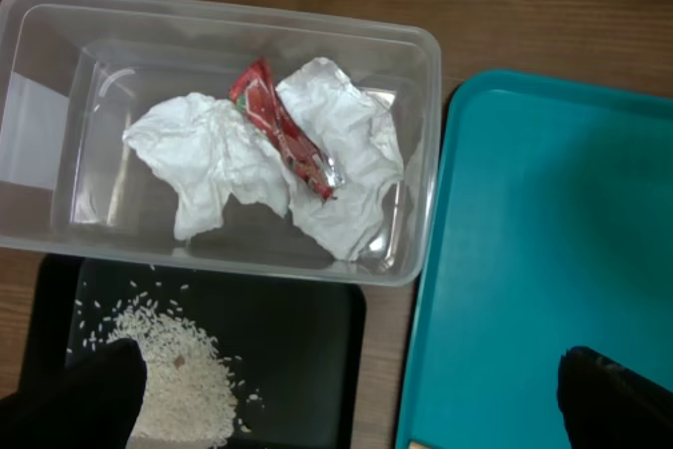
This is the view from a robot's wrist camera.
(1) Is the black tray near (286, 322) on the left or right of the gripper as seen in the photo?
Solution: Confirmed: left.
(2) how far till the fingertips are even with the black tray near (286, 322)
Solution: Roughly 237 millimetres ahead of the tips.
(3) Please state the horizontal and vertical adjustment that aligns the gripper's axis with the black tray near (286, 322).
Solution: It's 61 millimetres left and 192 millimetres down.
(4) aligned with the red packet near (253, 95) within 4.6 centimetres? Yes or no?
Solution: No
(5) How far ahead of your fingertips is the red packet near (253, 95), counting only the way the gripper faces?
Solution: Still 298 millimetres.
